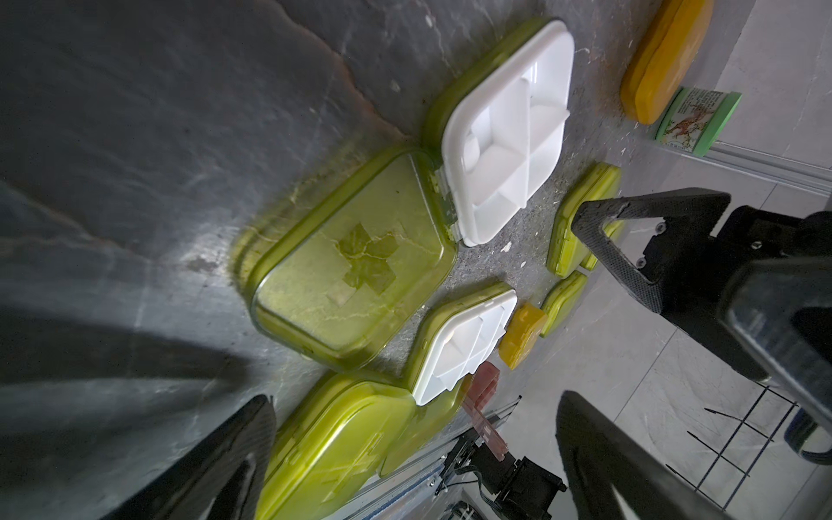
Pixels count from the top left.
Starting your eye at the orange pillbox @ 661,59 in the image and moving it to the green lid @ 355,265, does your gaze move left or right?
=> Left
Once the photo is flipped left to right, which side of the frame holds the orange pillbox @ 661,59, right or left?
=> Left
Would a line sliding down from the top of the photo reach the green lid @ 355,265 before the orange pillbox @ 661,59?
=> No
